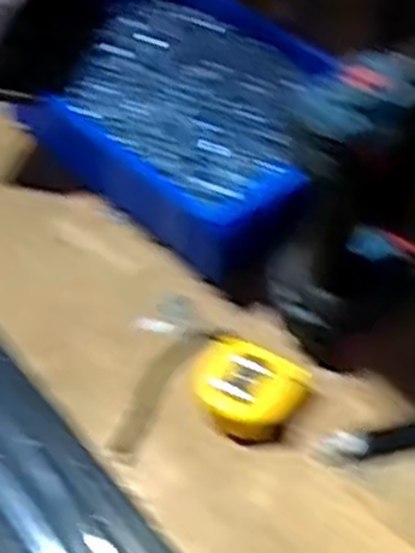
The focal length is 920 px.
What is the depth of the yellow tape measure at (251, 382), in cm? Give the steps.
Edges: (196, 360), (297, 410)
Physical size ≈ 7.9 cm
Size in pixels = √((297 − 196)² + (410 − 360)²) = 113 px
Depth = focal length × physical size / size in pixels = 920 × 7.9 / 113 = 64.3 cm
